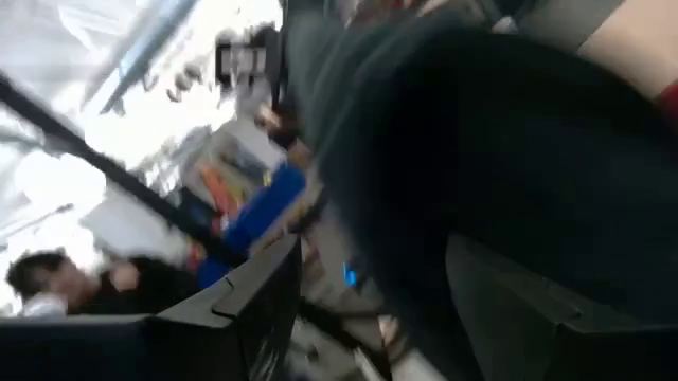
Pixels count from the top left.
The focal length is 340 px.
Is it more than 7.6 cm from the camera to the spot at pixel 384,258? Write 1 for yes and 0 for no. 1
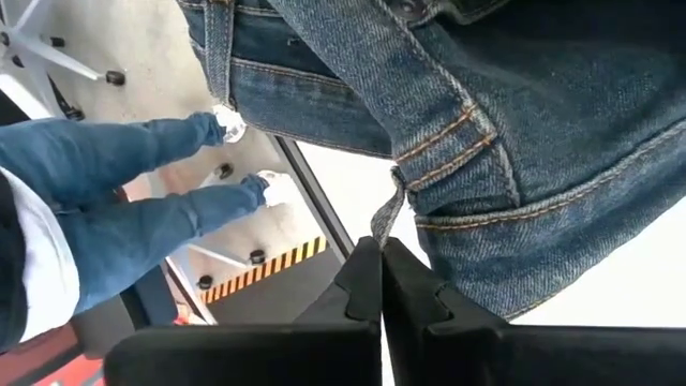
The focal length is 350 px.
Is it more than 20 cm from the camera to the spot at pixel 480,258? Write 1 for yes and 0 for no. 0
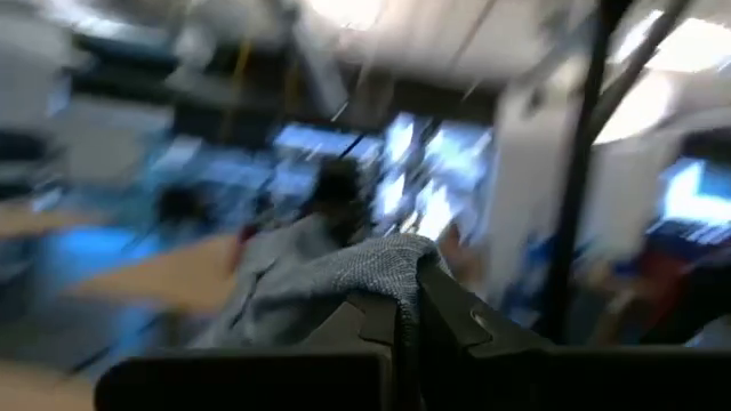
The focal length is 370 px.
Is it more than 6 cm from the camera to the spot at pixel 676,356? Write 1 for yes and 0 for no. 0
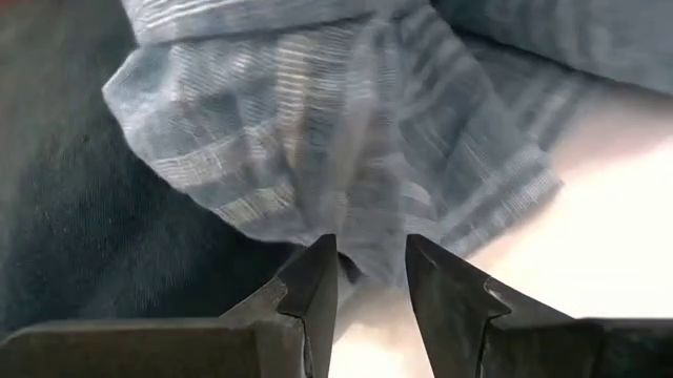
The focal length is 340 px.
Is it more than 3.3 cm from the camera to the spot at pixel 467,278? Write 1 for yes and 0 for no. 1
